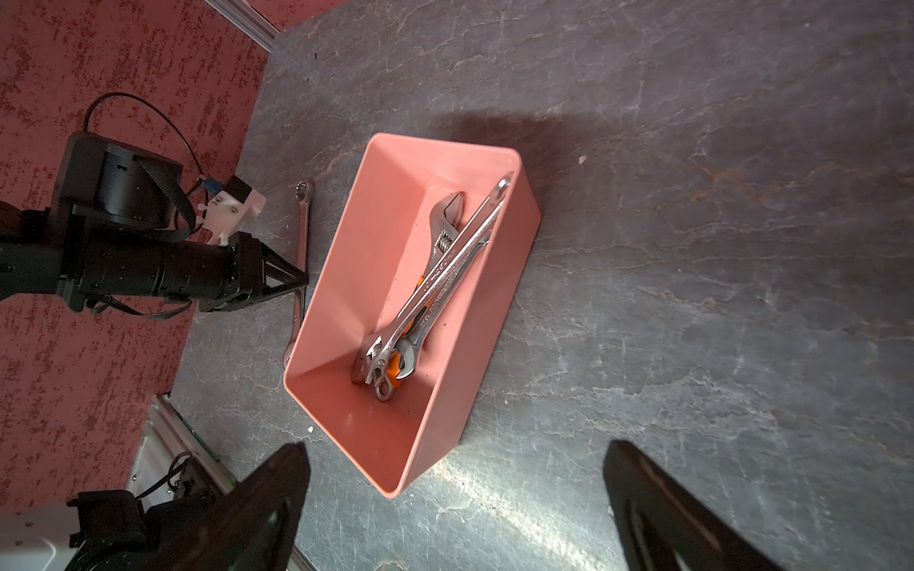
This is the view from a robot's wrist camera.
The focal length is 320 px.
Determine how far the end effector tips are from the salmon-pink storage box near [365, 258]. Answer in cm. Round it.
26 cm
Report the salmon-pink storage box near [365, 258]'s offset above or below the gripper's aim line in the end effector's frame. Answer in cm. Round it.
down by 4 cm
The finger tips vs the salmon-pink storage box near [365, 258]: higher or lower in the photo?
lower
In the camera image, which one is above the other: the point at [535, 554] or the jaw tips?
the jaw tips
